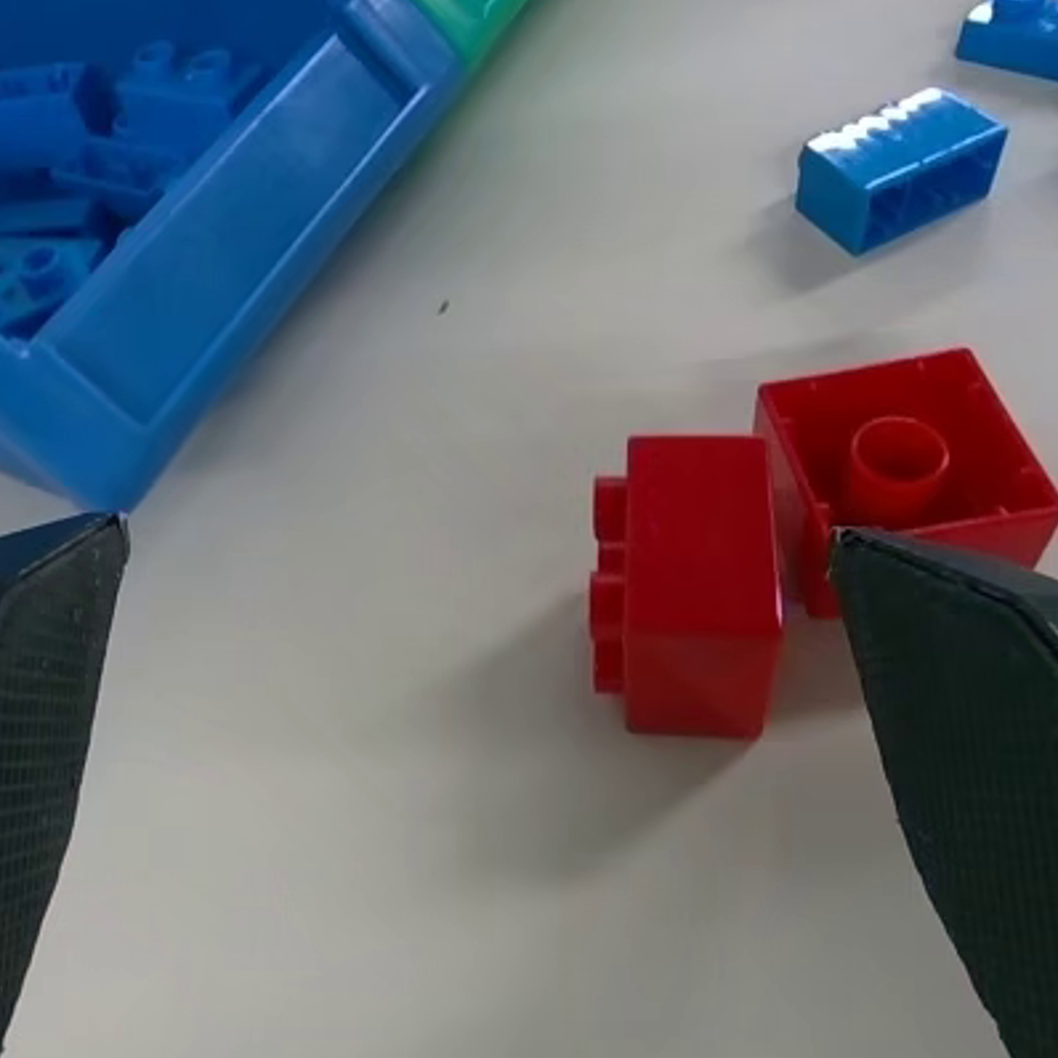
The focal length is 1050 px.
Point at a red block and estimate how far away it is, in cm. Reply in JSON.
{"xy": [684, 594], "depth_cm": 13.5}
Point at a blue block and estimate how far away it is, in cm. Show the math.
Position in the image: (915, 160)
Edges: (876, 111), (927, 225)
Size in the image = √((927 - 876)² + (225 - 111)²) = 125 px
Actual size ≈ 2.5 cm
Depth = focal length × actual size / size in the image = 1050 × 2.5 / 125 = 21.0 cm
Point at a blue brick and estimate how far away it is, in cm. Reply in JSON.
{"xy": [1032, 33], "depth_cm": 22.3}
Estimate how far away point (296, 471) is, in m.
0.200
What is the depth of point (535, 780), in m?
0.150
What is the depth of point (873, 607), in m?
0.096
